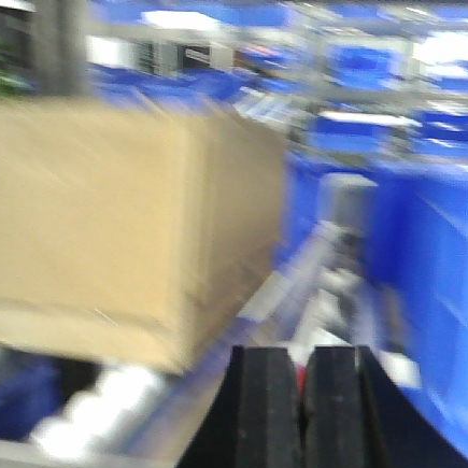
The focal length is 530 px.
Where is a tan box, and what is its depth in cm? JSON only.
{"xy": [117, 228], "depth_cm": 38.0}
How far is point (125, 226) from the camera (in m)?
0.379
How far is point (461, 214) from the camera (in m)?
0.302
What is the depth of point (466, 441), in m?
0.309
